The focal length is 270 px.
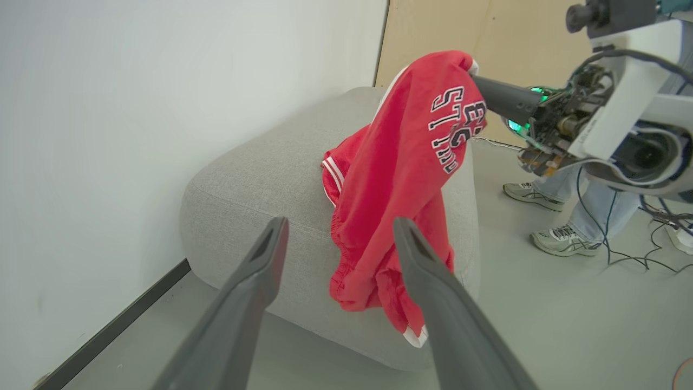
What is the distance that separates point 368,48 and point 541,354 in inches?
54.34

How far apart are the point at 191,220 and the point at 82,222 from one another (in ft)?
0.525

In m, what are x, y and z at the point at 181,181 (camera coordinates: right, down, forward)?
(-0.358, -0.013, 0.555)

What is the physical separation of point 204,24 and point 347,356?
0.711 meters

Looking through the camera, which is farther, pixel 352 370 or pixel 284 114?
pixel 284 114

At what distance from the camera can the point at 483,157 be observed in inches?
59.47

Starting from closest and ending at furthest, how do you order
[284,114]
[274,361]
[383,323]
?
1. [383,323]
2. [274,361]
3. [284,114]

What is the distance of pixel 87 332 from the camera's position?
1.475ft

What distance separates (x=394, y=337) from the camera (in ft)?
1.297

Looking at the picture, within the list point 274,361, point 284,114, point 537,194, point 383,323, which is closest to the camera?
point 383,323

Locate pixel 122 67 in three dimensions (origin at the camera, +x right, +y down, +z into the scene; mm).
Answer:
(-340, -180, 377)

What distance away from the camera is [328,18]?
87.5 cm

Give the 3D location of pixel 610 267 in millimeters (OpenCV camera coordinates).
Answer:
(896, 277, 856)

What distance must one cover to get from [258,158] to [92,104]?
0.821ft

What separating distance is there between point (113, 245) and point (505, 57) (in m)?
1.780

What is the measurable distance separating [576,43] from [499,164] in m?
0.695

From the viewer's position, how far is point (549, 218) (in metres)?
1.062

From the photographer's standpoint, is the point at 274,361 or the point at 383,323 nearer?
the point at 383,323

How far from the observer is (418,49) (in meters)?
1.454

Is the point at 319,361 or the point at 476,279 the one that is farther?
the point at 319,361

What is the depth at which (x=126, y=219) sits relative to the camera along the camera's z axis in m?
0.465

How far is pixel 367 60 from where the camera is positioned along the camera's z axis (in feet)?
4.562

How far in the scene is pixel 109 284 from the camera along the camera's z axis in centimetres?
46.8
